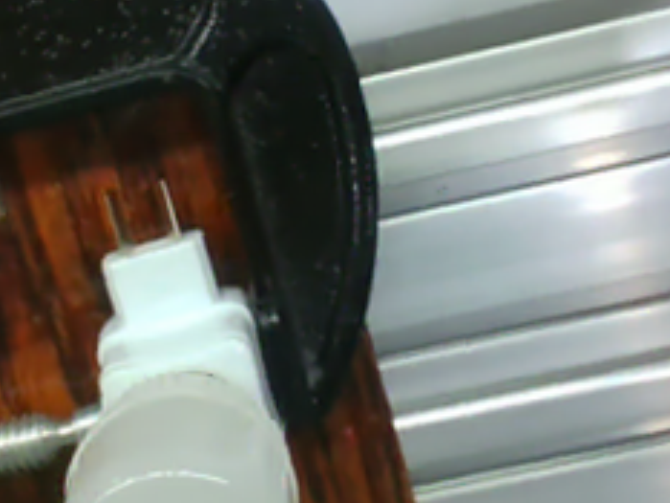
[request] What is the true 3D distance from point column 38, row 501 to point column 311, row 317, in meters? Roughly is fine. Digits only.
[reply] 0.10
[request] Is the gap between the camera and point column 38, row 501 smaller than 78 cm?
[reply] Yep
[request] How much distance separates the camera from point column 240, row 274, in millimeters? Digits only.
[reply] 354
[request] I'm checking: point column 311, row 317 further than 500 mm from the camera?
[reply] Nope
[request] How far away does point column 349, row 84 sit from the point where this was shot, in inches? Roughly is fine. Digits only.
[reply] 13
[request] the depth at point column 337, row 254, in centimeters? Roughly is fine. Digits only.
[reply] 34
